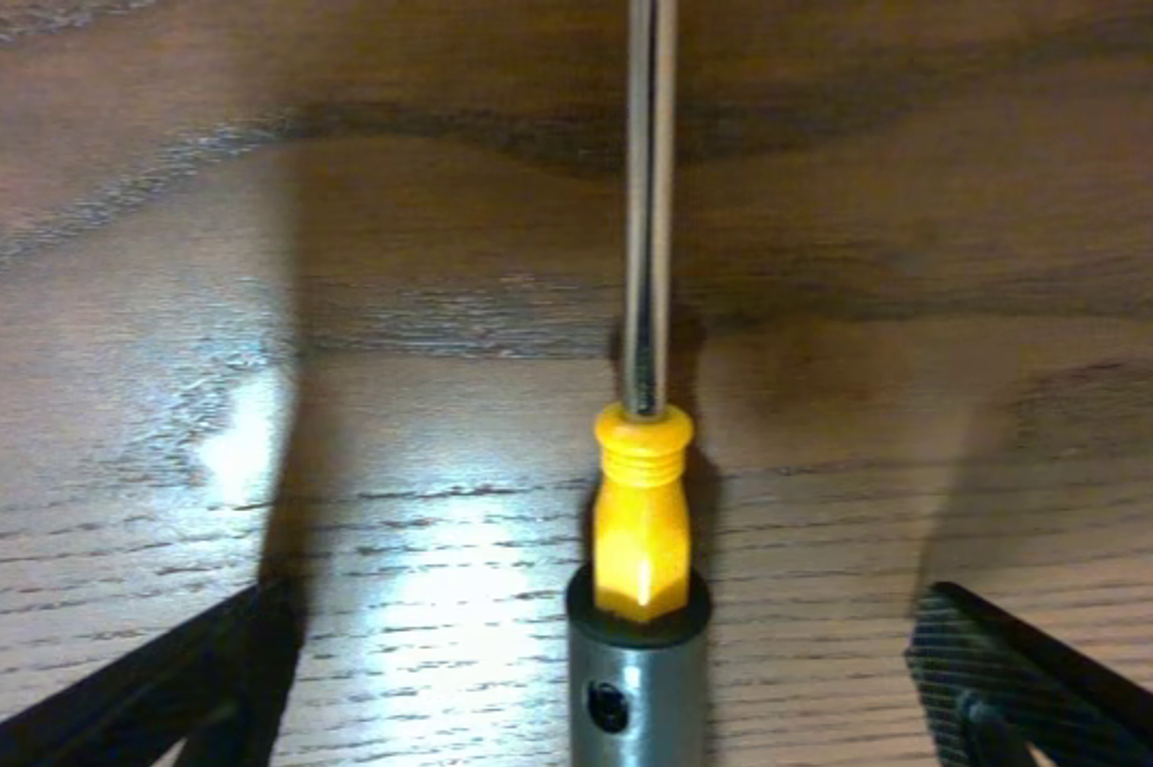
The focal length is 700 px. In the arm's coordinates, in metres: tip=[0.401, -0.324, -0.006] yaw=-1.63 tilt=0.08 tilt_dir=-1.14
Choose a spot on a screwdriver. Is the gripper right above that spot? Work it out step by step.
Screwdriver: pixel (641, 507)
Where the gripper would land: (595, 641)
Error right in the picture ≈ 0.004 m
Error up in the picture ≈ 0.027 m
Picture right, in the arm's axes = (cos(yaw), sin(yaw)) = (cos(-1.63), sin(-1.63)) = (-0.059, -0.998)
Picture up, in the arm's axes = (-sin(yaw), cos(yaw)) = (0.998, -0.059)
Move = error right × picture right + error up × picture up = 0.004 × (-0.059, -0.998) + 0.027 × (0.998, -0.059) = (0.027, -0.006) m
New position = tip + move = (0.401, -0.324) + (0.027, -0.006) = (0.428, -0.330) m
Length of the move = √(0.027² + (-0.006)²) = 0.028 m
Lined up (within 0.02 m)? 0.028 ≥ 0.02, so no
